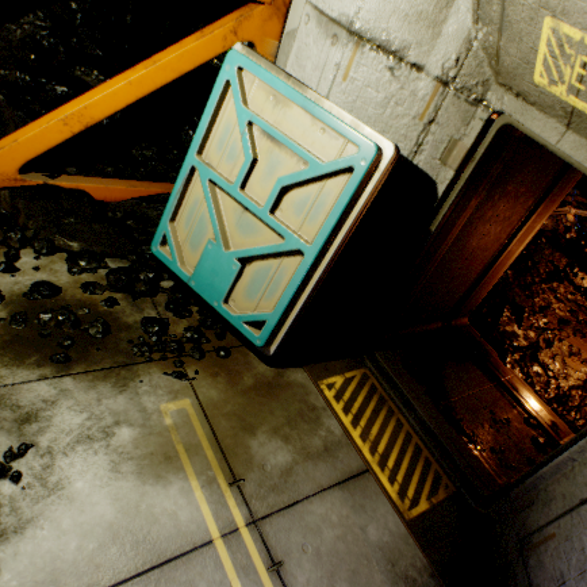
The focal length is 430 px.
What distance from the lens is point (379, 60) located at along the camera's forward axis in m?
3.26

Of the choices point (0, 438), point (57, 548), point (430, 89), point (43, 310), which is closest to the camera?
point (57, 548)

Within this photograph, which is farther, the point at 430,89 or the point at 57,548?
the point at 430,89

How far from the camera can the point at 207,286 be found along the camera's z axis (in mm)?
3944

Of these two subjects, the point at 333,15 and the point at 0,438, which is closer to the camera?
the point at 0,438

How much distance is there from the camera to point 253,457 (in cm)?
316

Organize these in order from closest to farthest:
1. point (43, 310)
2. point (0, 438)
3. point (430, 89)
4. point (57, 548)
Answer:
point (57, 548) → point (0, 438) → point (430, 89) → point (43, 310)

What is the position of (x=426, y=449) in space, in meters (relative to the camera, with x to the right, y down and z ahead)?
(1.20, 1.41, 3.66)

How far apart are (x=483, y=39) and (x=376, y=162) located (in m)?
1.01

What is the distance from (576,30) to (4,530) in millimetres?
4033

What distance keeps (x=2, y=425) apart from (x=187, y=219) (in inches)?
84.4

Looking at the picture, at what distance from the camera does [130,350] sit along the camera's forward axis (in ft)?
11.7

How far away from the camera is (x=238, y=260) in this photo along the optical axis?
12.4 feet

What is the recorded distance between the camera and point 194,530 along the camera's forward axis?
2639 millimetres

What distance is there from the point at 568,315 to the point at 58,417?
6916mm

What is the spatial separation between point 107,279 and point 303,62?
2496mm

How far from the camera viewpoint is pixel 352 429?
362 cm

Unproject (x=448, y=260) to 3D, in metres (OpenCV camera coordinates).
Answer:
(1.55, -0.31, 4.25)

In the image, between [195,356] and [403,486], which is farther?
[195,356]

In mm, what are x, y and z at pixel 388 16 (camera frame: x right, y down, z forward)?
(669, -1867, 3121)

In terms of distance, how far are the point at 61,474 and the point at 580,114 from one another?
12.4 ft

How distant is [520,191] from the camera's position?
400 centimetres

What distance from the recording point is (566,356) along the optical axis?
553 centimetres
